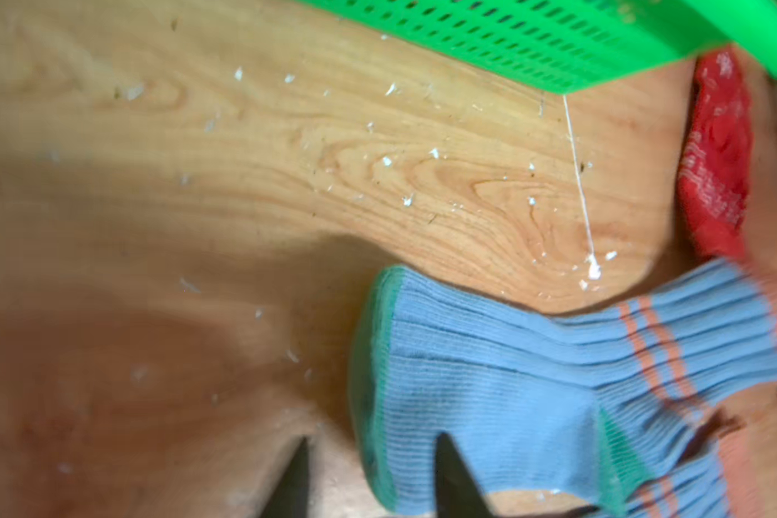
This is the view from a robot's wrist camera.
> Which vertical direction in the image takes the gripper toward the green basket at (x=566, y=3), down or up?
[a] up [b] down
[a]
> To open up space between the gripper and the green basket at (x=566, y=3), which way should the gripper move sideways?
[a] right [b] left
[b]
